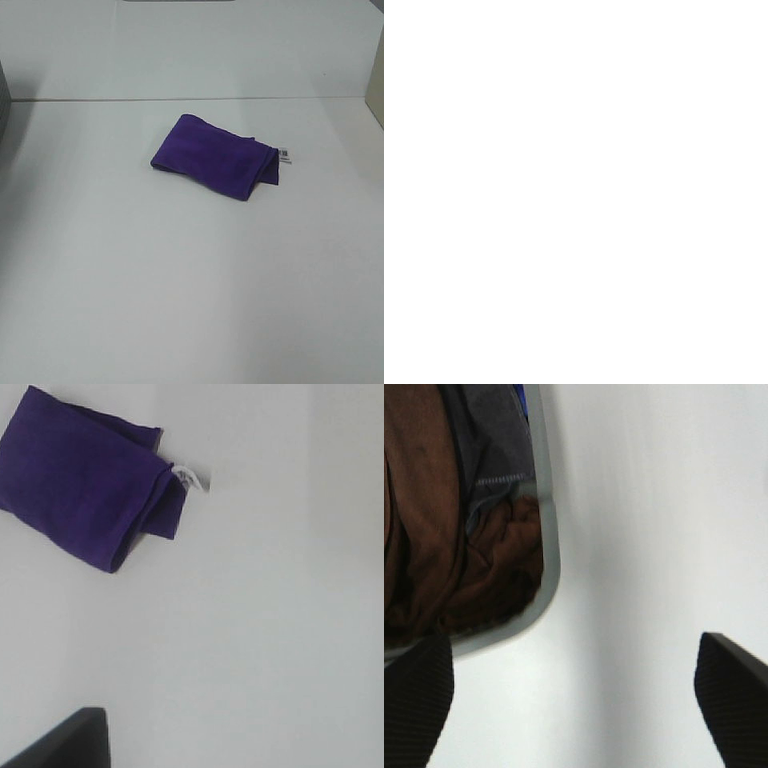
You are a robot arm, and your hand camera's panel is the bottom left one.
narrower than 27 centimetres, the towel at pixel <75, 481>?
yes
